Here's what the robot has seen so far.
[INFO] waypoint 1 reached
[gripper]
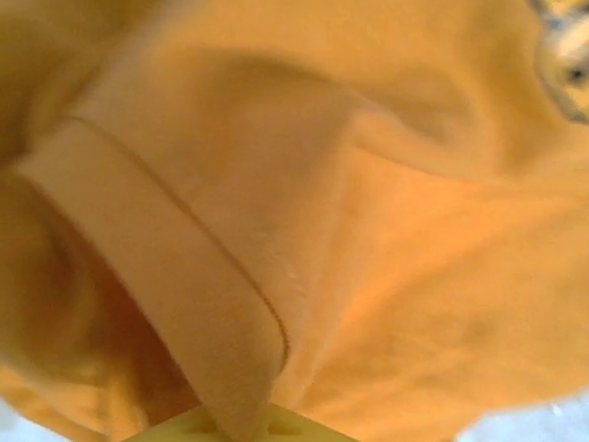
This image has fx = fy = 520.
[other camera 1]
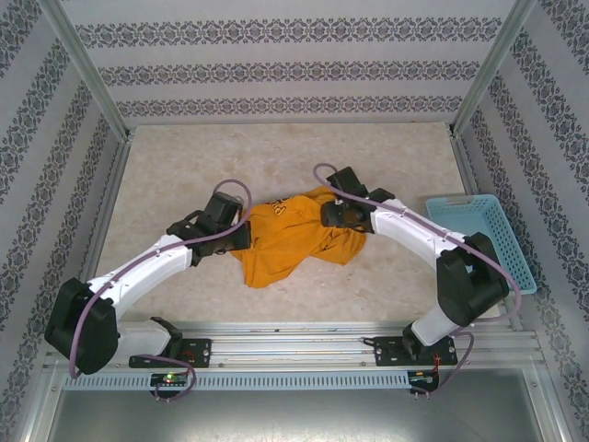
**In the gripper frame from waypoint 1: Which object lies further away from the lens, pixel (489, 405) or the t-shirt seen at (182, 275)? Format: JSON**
{"value": "pixel (489, 405)"}

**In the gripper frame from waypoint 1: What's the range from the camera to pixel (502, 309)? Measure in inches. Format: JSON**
{"value_in": 7.5}

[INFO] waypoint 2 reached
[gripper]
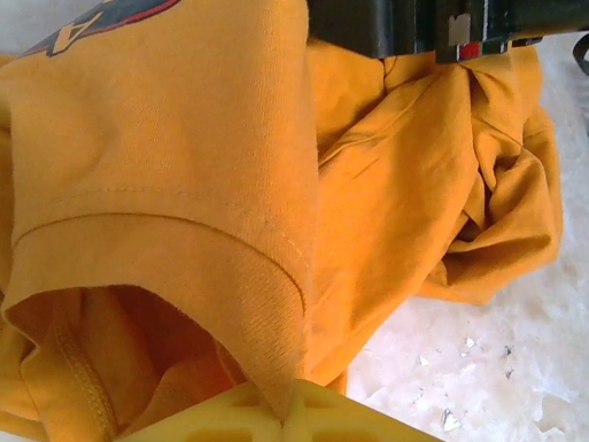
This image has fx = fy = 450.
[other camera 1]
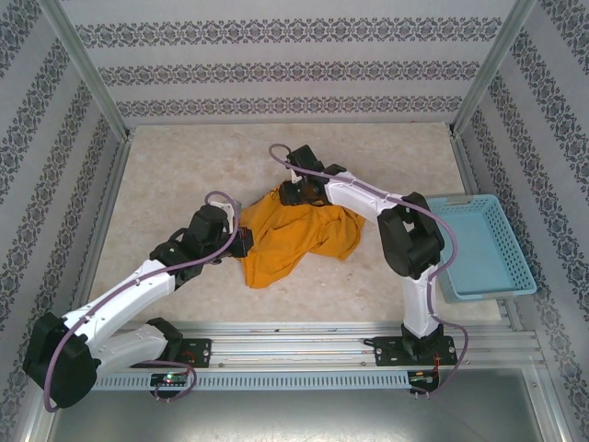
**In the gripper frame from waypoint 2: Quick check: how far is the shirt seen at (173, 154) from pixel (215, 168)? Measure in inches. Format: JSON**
{"value_in": 0.4}

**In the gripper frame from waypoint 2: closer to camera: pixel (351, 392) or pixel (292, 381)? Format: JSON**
{"value": "pixel (292, 381)"}

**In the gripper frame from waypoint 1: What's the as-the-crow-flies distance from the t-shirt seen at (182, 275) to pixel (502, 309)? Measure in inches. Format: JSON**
{"value_in": 5.7}

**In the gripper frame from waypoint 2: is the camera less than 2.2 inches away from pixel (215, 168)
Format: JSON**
{"value": false}

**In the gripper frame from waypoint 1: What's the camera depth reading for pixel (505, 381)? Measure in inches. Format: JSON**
{"value_in": 7.6}

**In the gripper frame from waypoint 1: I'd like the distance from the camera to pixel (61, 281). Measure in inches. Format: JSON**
{"value_in": 5.6}

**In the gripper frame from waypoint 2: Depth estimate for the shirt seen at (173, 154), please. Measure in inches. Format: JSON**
{"value_in": 3.7}

